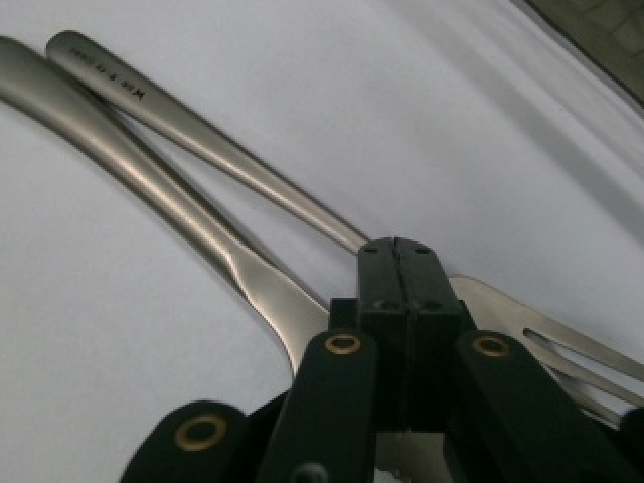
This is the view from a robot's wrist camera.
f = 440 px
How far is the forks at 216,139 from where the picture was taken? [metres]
Approx. 0.120 m.
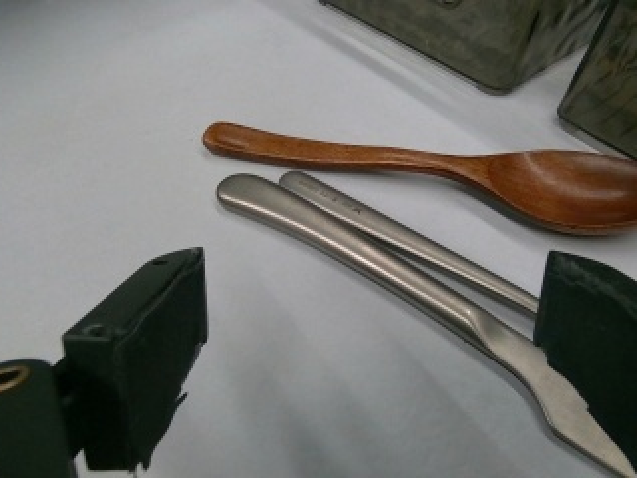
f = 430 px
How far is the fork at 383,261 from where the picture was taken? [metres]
Approx. 0.147 m.
